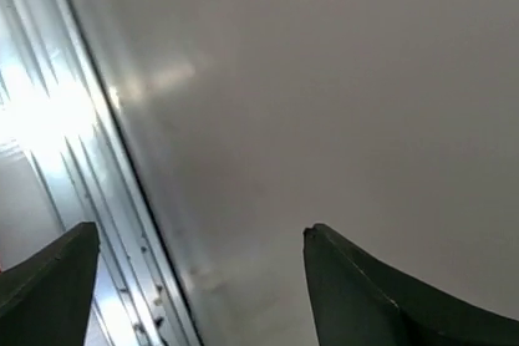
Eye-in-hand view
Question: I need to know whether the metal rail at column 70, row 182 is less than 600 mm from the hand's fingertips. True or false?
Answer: True.

